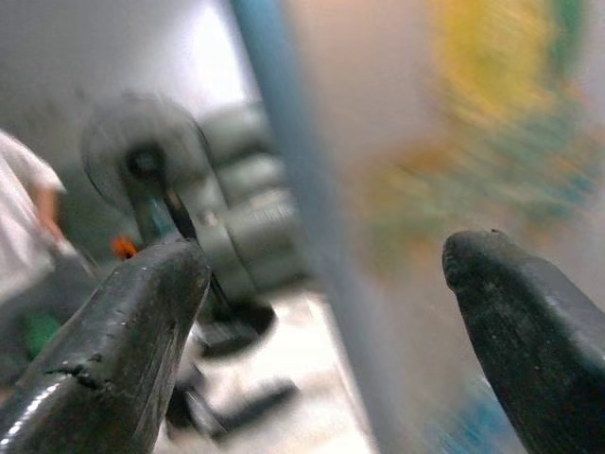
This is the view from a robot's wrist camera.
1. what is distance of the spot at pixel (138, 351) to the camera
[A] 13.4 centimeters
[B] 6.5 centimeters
[B] 6.5 centimeters
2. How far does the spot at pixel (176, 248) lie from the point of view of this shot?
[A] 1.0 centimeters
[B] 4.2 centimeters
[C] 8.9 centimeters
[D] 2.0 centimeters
[C] 8.9 centimeters
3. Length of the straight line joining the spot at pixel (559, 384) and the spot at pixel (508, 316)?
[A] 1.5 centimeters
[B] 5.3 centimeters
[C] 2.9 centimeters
[A] 1.5 centimeters
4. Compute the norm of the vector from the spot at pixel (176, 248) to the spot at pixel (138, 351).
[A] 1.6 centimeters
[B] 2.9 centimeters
[B] 2.9 centimeters
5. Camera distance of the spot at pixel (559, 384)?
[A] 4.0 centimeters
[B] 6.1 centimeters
[B] 6.1 centimeters
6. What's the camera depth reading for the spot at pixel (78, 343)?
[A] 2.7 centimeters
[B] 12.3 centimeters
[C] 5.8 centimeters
[C] 5.8 centimeters
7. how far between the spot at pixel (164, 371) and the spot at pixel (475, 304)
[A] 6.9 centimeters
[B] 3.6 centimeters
[A] 6.9 centimeters
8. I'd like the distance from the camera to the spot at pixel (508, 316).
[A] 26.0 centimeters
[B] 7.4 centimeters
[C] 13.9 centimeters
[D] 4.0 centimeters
[B] 7.4 centimeters
